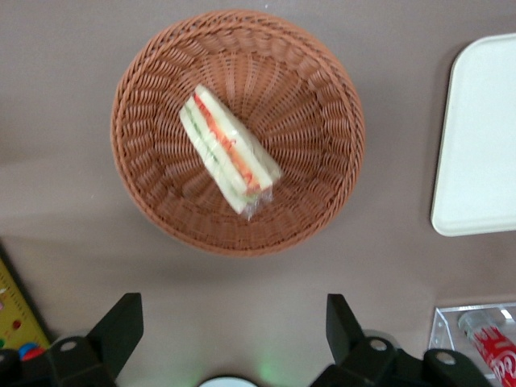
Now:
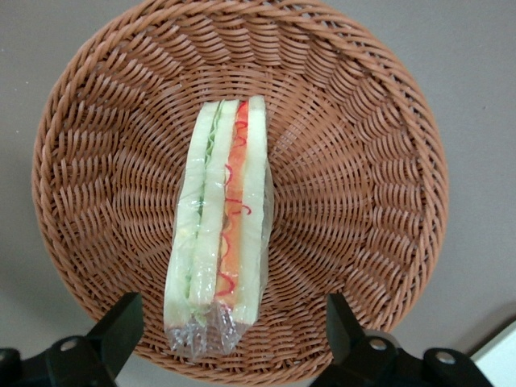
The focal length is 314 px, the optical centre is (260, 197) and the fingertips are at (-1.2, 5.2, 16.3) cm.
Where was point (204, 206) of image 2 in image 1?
[215, 155]
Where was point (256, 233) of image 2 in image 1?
[243, 147]
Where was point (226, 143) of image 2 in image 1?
[202, 121]
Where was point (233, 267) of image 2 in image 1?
[245, 168]
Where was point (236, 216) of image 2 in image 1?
[231, 148]
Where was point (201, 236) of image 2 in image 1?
[223, 167]
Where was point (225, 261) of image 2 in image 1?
[241, 169]
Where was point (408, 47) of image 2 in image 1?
out of view
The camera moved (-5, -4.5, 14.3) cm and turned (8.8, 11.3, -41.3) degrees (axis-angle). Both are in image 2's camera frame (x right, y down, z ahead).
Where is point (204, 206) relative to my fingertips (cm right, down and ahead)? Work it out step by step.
In image 1: (215, 155)
Lens distortion: small
With the camera's turn undone = (215, 155) rotated by (-8.8, -11.3, 41.3) degrees = (180, 157)
Parallax in y = 157 - 206 = -49 px
Pixels from centre = 157 - 197 = -40 px
Depth = (focal length × move down - pixels from centre × move ahead) / parallax = (314 × (-4.5) - (-40) × 14.3) / (-49) = (-1413 - (-572)) / (-49) = -841 / (-49) = 17.2 cm
Right of the camera = (x - centre x) × depth / focal length = (204 - 260) × 17.2 / 314 = -3.1 cm
Down from the camera = (y - centre y) × depth / focal length = (206 - 197) × 17.2 / 314 = 0.5 cm
Offset = (right, down, depth) - fingertips = (-3.1, 0.5, 17.2) - (-1.2, 5.2, 16.3) = (-1.9, -4.7, 0.9) cm
Would closing now pinch that exact spot? no
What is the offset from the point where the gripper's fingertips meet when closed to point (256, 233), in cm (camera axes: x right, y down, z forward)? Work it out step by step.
In image 1: (243, 147)
Lens distortion: small
With the camera's turn undone = (243, 147) rotated by (-8.8, -11.3, 41.3) degrees = (207, 171)
Parallax in y = 171 - 233 = -62 px
Pixels from centre = 171 - 197 = -26 px
Depth = (focal length × move down - pixels from centre × move ahead) / parallax = (314 × (-4.5) - (-26) × 14.3) / (-62) = (-1413 - (-371.8)) / (-62) = -1041.2 / (-62) = 16.8 cm
Right of the camera = (x - centre x) × depth / focal length = (256 - 260) × 16.8 / 314 = -0.2 cm
Down from the camera = (y - centre y) × depth / focal length = (233 - 197) × 16.8 / 314 = 1.9 cm
Offset = (right, down, depth) - fingertips = (-0.2, 1.9, 16.8) - (-1.2, 5.2, 16.3) = (1.0, -3.3, 0.5) cm
Would closing now pinch that exact spot? no
